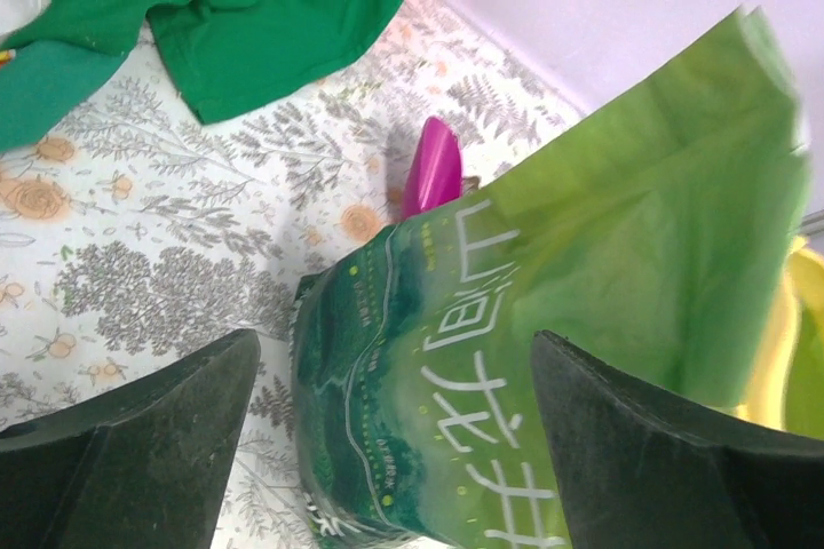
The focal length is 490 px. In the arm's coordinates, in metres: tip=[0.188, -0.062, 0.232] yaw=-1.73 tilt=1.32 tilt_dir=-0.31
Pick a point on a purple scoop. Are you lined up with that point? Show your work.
Purple scoop: at (434, 183)
Where the gripper would land, going straight down: (220, 421)
Error right in the picture ≈ 0.150 m
Error up in the picture ≈ 0.220 m
Picture right, in the arm's axes = (cos(yaw), sin(yaw)) = (cos(-1.73), sin(-1.73)) = (-0.159, -0.987)
Picture up, in the arm's axes = (-sin(yaw), cos(yaw)) = (0.987, -0.159)
Move = error right · picture right + error up · picture up = 0.150 · (-0.159, -0.987) + 0.220 · (0.987, -0.159) = (0.193, -0.183) m
New position = tip + move = (0.188, -0.062) + (0.193, -0.183) = (0.381, -0.245) m
Length of the move = √(0.193² + (-0.183)²) = 0.266 m
Lined up (within 0.02 m)? 0.266 ≥ 0.02, so no
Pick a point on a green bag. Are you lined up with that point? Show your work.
Green bag: at (616, 248)
Where the gripper would land, going straight down: (220, 421)
Error right in the picture ≈ 0.077 m
Error up in the picture ≈ 0.040 m
Picture right, in the arm's axes = (cos(yaw), sin(yaw)) = (cos(-1.73), sin(-1.73)) = (-0.159, -0.987)
Picture up, in the arm's axes = (-sin(yaw), cos(yaw)) = (0.987, -0.159)
Move = error right · picture right + error up · picture up = 0.077 · (-0.159, -0.987) + 0.040 · (0.987, -0.159) = (0.027, -0.082) m
New position = tip + move = (0.188, -0.062) + (0.027, -0.082) = (0.215, -0.144) m
Length of the move = √(0.027² + (-0.082)²) = 0.086 m
Lined up (within 0.02 m)? 0.086 ≥ 0.02, so no
